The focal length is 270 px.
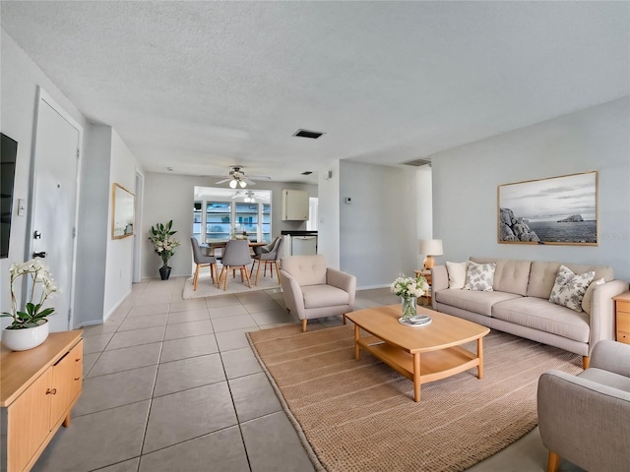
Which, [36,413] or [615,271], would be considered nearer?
[36,413]

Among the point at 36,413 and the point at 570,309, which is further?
the point at 570,309

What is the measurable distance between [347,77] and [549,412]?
256cm

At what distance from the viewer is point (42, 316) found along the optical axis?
4.99 feet

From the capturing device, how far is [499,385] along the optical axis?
2008mm

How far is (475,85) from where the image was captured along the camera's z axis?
2436 millimetres

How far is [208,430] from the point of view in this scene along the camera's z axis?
5.14 ft

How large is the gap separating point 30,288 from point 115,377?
1008 millimetres

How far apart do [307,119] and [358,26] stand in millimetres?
1555

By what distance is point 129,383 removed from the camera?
2033mm

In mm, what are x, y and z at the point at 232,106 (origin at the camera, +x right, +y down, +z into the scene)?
(-891, -1403, 2883)

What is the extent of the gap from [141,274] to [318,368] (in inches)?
219

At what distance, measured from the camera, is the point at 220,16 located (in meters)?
1.64

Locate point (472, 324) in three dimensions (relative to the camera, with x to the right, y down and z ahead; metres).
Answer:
(1.34, 0.76, 2.28)

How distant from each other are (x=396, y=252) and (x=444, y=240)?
1.30 m

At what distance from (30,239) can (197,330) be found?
1.72 m

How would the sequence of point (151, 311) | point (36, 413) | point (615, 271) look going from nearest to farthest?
point (36, 413) < point (615, 271) < point (151, 311)

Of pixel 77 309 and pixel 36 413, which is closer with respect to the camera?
pixel 36 413

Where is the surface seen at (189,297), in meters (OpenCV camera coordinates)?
(-2.13, 1.04, 4.52)

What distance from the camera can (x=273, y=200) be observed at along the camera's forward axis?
7.61 meters

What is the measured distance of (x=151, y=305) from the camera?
411cm

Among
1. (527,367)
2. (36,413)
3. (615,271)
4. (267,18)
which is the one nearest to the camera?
(36,413)

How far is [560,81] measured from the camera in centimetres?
238
